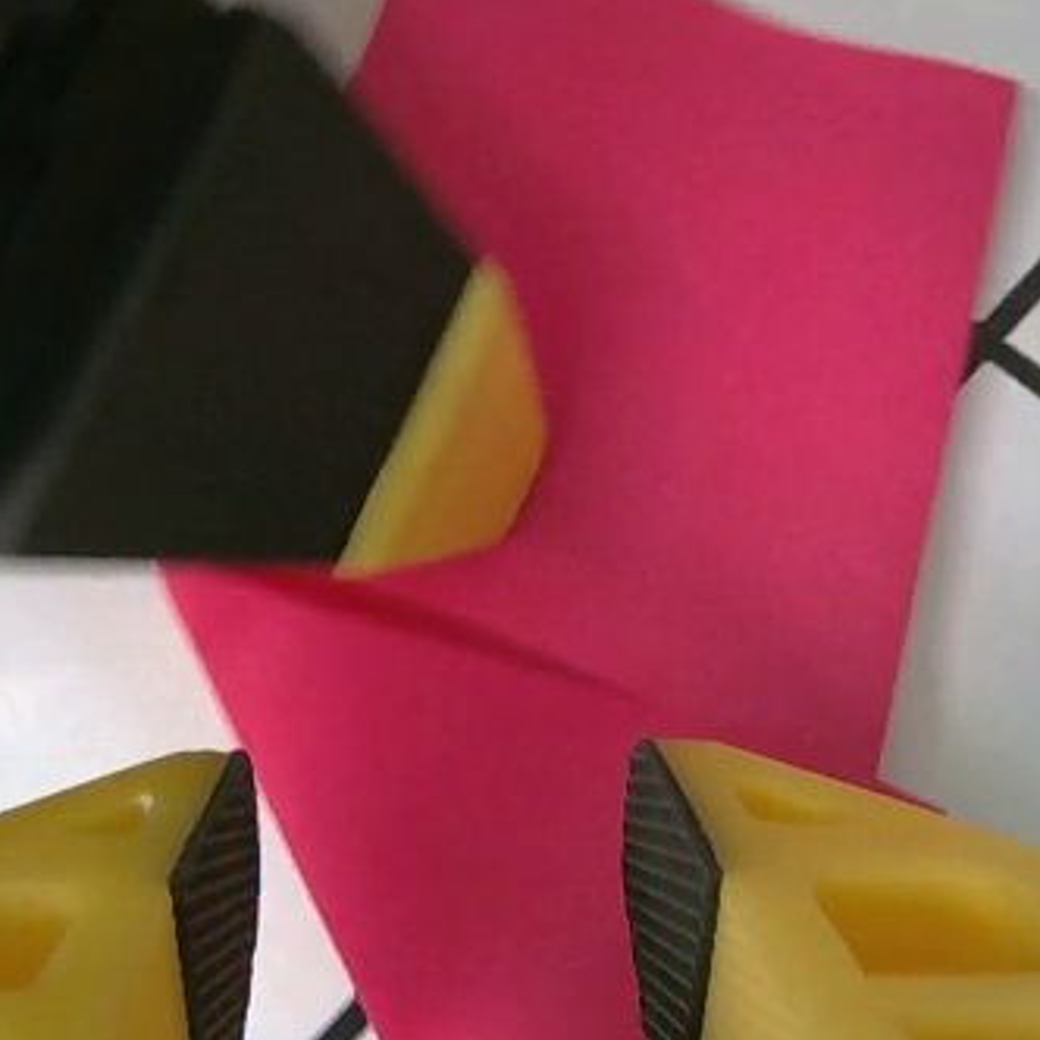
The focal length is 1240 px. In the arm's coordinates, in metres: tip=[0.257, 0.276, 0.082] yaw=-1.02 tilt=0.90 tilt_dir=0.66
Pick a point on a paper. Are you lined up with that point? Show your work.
Paper: pixel (700, 314)
Spot straight below the gripper: (517, 860)
Offset right in the picture ≈ 0.030 m
Offset up in the picture ≈ 0.074 m
Picture right, in the arm's axes = (cos(yaw), sin(yaw)) = (cos(-1.02), sin(-1.02)) = (0.523, -0.852)
Picture up, in the arm's axes = (-sin(yaw), cos(yaw)) = (0.852, 0.523)
Move = offset right × picture right + offset up × picture up = 0.030 × (0.523, -0.852) + 0.074 × (0.852, 0.523) = (0.079, 0.013) m
Target = tip + move = (0.257, 0.276) + (0.079, 0.013) = (0.336, 0.289) m
Distance to move = √(0.079² + 0.013²) = 0.080 m
Lined up (within 0.02 m)? 0.080 ≥ 0.02, so no
